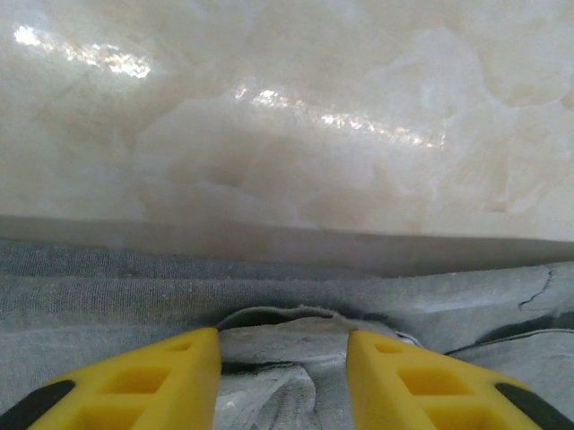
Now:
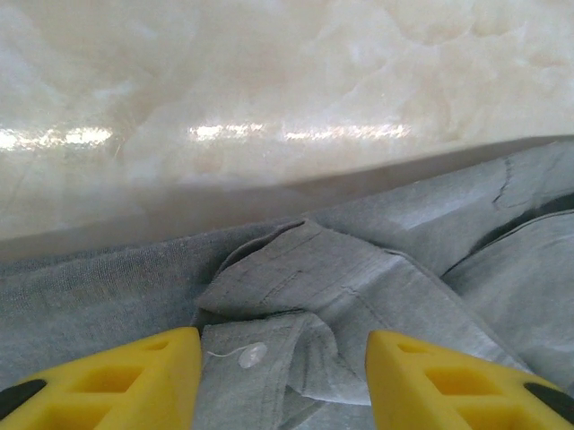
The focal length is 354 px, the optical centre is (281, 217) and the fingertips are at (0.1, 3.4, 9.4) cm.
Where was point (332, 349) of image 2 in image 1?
[309, 404]
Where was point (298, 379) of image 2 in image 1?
[266, 422]
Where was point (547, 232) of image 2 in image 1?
[558, 345]
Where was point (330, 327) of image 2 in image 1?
[314, 382]
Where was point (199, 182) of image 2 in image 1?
[213, 193]
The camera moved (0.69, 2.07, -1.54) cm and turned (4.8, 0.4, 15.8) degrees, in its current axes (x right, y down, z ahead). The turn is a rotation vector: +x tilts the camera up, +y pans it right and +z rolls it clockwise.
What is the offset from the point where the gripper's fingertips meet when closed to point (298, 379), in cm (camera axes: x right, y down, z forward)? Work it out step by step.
Same point in image 1: (266, 422)
Lens distortion: small
With the camera's turn undone = (266, 422) rotated by (-4.8, -0.4, -15.8) degrees = (326, 460)
Parallax in y = 460 - 379 = 81 px
Pixels from centre = 460 - 217 = 243 px
Depth = (focal length × move down - pixels from centre × move ahead) / parallax = (354 × 2.07 - 243 × (-1.54)) / 81 = (732.78 - (-374.22)) / 81 = 1107 / 81 = 13.7 cm
Right of the camera = (x - centre x) × depth / focal length = (298 - 281) × 13.7 / 354 = 0.7 cm
Down from the camera = (y - centre y) × depth / focal length = (379 - 217) × 13.7 / 354 = 6.3 cm
Offset = (right, down, depth) - fingertips = (0.7, 6.3, 13.7) - (0.1, 3.4, 9.4) = (0.6, 2.9, 4.3) cm
Would closing now pinch that exact spot? no
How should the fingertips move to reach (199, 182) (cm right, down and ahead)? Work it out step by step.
Same point in image 1: (213, 193)
Lens distortion: small
With the camera's turn undone = (213, 193) rotated by (-4.8, -0.4, -15.8) degrees = (211, 242)
Parallax in y = 242 - 182 = 60 px
Pixels from centre = 242 - 217 = 25 px
Depth = (focal length × move down - pixels from centre × move ahead) / parallax = (354 × 2.07 - 25 × (-1.54)) / 60 = (732.78 - (-38.5)) / 60 = 771.28 / 60 = 12.9 cm
Right of the camera = (x - centre x) × depth / focal length = (199 - 281) × 12.9 / 354 = -3.0 cm
Down from the camera = (y - centre y) × depth / focal length = (182 - 217) × 12.9 / 354 = -1.3 cm
Offset = (right, down, depth) - fingertips = (-3.0, -1.3, 12.9) - (0.1, 3.4, 9.4) = (-3.1, -4.7, 3.5) cm
Would closing now pinch that exact spot? no
